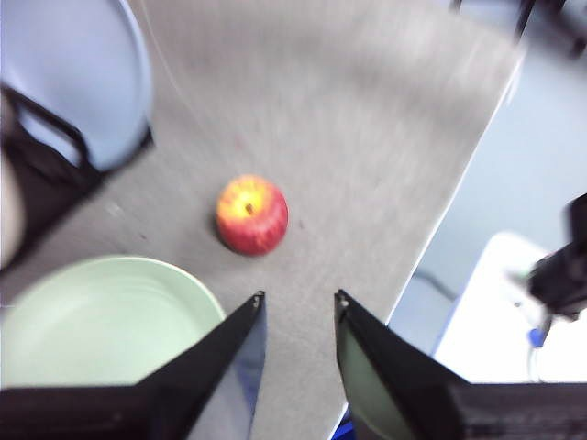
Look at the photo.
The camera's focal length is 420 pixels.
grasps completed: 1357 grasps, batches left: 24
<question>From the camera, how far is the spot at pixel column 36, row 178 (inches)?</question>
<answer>16.1 inches.</answer>
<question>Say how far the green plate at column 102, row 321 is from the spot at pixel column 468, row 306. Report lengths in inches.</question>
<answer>13.9 inches</answer>
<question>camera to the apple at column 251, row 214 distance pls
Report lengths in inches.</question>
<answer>Estimated at 15.0 inches.</answer>
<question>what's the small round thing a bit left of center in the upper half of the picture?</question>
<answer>a red apple</answer>
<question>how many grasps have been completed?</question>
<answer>1357 grasps have been completed.</answer>
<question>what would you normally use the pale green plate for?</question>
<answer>it's used for serving or holding food.</answer>
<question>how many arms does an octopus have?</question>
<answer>eight arms</answer>
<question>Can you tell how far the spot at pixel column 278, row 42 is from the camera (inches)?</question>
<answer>Around 23.5 inches.</answer>
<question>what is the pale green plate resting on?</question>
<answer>a grey table</answer>
